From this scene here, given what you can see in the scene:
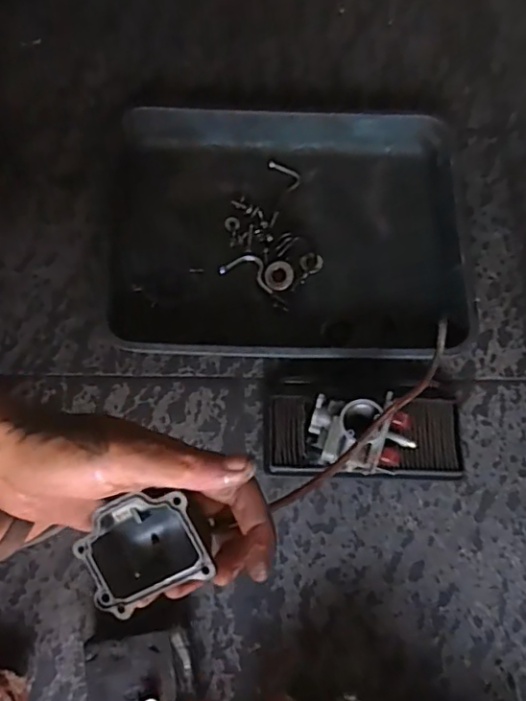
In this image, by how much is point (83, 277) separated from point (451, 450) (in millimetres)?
397

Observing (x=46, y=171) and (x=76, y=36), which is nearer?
(x=46, y=171)

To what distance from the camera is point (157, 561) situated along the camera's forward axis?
287mm

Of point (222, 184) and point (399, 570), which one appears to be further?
point (222, 184)

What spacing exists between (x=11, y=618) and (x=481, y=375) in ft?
1.646

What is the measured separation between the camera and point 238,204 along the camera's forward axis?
0.612 meters

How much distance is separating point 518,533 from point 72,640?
418 mm

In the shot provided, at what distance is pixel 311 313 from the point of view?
58.0 centimetres

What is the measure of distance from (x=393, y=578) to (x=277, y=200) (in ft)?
1.300

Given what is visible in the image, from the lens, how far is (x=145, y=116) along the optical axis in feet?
1.953

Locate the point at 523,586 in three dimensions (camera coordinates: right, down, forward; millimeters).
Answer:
(235, 215, 525)

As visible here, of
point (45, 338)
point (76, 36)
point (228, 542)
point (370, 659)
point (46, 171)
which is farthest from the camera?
point (76, 36)

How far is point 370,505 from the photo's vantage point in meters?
0.536

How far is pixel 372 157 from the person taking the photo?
0.647 metres

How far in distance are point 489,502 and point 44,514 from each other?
0.429 m

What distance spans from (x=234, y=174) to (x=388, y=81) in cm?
23.3

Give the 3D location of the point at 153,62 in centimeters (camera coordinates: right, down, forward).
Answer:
(-13.1, -33.8, 67.9)

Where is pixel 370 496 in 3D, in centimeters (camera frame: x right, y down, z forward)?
(10.1, 13.8, 53.9)

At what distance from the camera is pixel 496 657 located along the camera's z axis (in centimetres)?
50.5

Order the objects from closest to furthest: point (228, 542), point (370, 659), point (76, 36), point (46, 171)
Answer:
point (228, 542) → point (370, 659) → point (46, 171) → point (76, 36)

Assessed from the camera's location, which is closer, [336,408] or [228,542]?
[228,542]

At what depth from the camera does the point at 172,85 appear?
0.664 meters

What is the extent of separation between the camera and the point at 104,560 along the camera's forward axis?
0.278 m
